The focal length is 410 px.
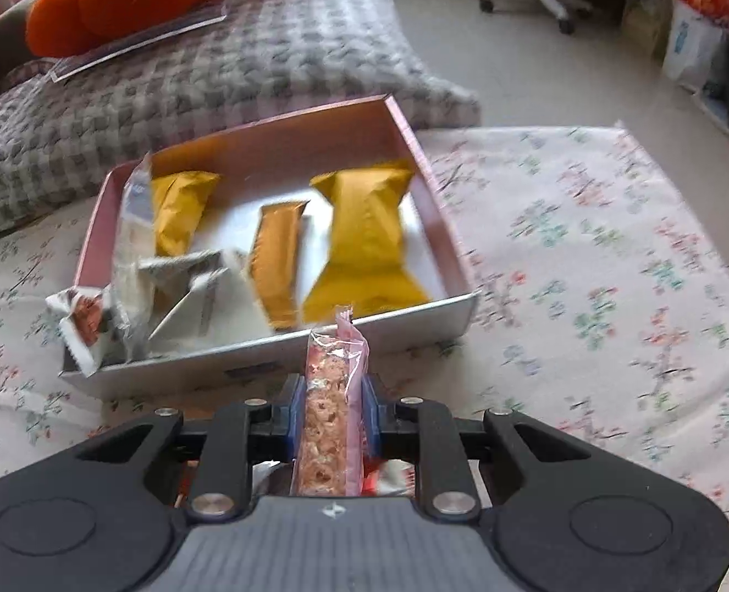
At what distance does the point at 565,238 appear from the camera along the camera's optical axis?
0.915 ft

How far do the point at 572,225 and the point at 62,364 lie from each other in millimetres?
370

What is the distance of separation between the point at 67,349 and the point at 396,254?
0.211m

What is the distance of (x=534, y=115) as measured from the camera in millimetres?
891

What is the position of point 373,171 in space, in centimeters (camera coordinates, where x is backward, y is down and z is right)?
(-25.5, -8.0, 0.6)

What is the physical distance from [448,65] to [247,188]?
3.199 feet

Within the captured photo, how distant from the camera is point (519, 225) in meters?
0.286

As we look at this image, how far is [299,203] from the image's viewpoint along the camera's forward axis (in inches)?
11.23

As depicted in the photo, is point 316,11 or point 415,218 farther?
point 316,11

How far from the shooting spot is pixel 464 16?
48.75 inches

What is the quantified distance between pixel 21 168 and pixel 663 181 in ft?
2.152

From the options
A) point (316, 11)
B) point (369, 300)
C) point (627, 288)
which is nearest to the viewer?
point (369, 300)

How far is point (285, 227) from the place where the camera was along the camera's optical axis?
0.900 ft

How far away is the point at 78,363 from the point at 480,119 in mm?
384

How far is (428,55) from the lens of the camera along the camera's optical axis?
1.063 meters

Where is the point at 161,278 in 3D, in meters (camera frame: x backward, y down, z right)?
(-0.210, -0.009, -0.114)

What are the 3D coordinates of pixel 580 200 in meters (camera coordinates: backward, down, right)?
(-0.299, -0.077, 0.180)

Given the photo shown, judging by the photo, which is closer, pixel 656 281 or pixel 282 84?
pixel 656 281

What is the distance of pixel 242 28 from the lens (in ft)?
1.155

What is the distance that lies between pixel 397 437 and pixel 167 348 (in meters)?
0.155

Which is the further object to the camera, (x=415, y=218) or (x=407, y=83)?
(x=407, y=83)

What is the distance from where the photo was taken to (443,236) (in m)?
0.235

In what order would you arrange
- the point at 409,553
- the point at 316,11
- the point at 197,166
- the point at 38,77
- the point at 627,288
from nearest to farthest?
the point at 409,553, the point at 627,288, the point at 197,166, the point at 316,11, the point at 38,77
